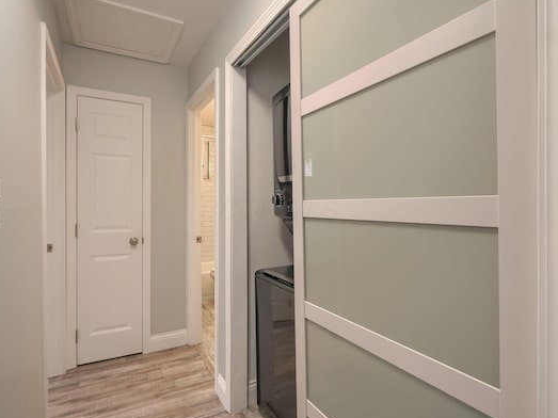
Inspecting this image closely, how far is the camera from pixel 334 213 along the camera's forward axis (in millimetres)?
1098

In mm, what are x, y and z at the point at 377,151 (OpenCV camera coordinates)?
(287, -168, 932)

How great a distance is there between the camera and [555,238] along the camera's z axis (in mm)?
539

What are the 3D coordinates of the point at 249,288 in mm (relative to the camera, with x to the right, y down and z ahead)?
(-189, 497, 1962)

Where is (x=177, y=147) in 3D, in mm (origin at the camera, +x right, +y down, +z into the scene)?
(-921, -556, 2813)

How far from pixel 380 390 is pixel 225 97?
1.70 m

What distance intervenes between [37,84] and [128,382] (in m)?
2.00

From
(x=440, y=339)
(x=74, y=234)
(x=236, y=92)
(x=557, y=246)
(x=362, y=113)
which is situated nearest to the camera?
(x=557, y=246)

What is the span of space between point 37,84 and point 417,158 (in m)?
1.76

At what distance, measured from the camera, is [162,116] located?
2745 millimetres

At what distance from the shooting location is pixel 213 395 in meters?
2.10

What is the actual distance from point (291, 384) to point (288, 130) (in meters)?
1.30

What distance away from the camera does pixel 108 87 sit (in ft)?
8.28

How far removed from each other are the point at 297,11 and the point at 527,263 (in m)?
1.19

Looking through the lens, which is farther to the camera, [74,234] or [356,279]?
[74,234]

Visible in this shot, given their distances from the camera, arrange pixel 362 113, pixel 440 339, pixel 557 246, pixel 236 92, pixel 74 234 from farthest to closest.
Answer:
1. pixel 74 234
2. pixel 236 92
3. pixel 362 113
4. pixel 440 339
5. pixel 557 246

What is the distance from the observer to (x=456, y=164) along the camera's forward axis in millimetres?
728

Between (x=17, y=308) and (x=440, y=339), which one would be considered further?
(x=17, y=308)

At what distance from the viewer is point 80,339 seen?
2427 millimetres

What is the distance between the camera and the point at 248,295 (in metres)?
1.96

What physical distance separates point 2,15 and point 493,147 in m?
1.50

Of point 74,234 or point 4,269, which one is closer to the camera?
point 4,269

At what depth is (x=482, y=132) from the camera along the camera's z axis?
26.6 inches
